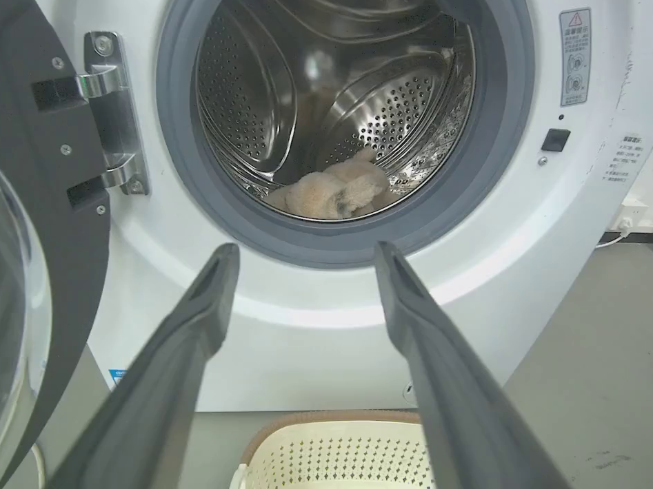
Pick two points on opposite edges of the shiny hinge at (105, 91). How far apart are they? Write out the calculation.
Physical size ≈ 14.0 cm
Endpoints: (94, 31), (125, 193)
Apparent size = √((125 − 94)² + (193 − 31)²) = 165 px
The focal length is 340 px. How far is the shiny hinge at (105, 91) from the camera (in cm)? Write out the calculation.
Depth = focal length × physical size / apparent size = 340 × 14.0 / 165 = 28.8 cm
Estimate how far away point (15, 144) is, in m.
0.203
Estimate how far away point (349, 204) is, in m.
0.465
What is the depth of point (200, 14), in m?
0.252
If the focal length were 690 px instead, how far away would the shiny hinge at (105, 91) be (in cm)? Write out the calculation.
Depth = focal length × physical size / apparent size = 690 × 14.0 / 165 = 58.5 cm
